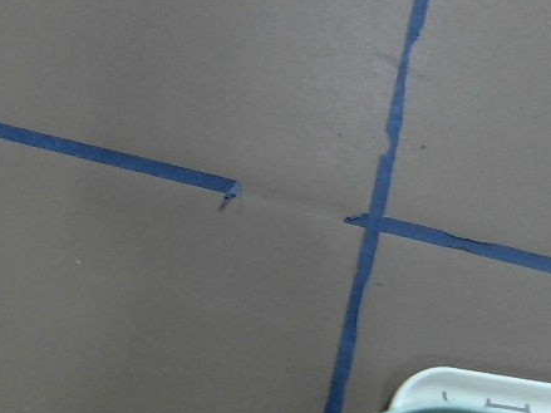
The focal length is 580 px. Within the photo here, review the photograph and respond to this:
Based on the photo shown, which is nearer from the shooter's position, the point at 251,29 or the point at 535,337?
the point at 535,337

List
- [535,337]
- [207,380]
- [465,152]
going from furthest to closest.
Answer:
[465,152] → [535,337] → [207,380]

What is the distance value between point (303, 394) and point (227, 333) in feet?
0.188

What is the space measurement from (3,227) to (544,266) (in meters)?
0.340

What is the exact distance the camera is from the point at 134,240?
356 mm

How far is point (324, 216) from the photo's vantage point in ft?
1.217

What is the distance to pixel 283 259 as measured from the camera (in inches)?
14.24

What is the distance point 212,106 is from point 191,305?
0.131m

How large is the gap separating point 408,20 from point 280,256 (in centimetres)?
18.8

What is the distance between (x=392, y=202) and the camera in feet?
1.238

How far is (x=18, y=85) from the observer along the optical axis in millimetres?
373

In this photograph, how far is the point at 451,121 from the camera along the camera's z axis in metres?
0.395

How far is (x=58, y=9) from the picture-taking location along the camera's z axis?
38.9cm

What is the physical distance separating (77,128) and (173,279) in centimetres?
11.7

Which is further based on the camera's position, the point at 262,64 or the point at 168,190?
the point at 262,64

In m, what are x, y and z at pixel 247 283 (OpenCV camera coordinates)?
(-0.017, 0.047, 0.356)

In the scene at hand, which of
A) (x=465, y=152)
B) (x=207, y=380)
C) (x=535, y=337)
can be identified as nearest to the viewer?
(x=207, y=380)

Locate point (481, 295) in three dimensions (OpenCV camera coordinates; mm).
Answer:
(127, 56, 368)

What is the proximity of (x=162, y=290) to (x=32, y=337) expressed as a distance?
3.23 inches

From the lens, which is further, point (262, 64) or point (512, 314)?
point (262, 64)

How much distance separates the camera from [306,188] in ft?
1.228

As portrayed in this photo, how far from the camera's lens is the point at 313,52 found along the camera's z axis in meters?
0.398

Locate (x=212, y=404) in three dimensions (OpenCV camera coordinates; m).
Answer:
(-0.037, 0.117, 0.337)
